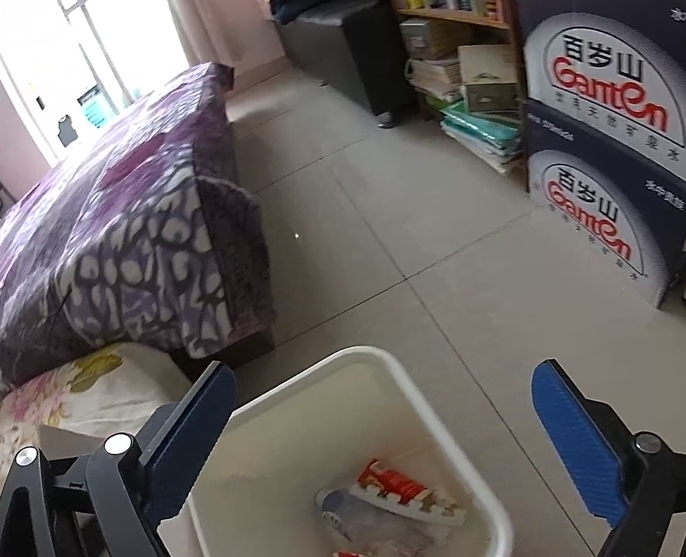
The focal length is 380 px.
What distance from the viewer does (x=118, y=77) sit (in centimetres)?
188.5

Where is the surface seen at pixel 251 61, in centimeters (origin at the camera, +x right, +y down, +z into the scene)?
(-61.6, -135.2, 204.7)

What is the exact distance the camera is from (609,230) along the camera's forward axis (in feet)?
1.647

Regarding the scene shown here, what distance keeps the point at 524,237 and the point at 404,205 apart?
28.6 cm

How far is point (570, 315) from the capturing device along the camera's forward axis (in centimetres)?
52.6

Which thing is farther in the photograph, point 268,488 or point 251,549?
point 268,488

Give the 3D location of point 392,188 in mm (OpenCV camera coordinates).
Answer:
(119, -222, 902)

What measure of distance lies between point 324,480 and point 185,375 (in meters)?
0.312

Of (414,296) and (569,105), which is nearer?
(569,105)

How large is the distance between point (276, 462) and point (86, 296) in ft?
1.236

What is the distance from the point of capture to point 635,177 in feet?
1.285

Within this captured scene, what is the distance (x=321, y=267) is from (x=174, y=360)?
0.368 meters

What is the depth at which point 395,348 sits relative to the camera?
2.019 ft

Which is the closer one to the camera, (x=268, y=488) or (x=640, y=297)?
(x=268, y=488)

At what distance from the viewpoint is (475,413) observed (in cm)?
49.4

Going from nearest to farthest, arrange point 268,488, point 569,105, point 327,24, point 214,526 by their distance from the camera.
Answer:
point 214,526 < point 268,488 < point 569,105 < point 327,24

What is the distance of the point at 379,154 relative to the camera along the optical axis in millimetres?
1023

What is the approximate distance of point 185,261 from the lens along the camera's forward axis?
18.56 inches

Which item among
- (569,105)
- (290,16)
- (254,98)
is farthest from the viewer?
(254,98)

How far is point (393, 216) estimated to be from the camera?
0.831 meters

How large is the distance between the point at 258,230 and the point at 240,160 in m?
0.938

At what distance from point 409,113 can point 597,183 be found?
75.6cm

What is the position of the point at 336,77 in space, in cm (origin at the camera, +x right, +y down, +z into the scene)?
(-3.8, -71.6, 121.6)
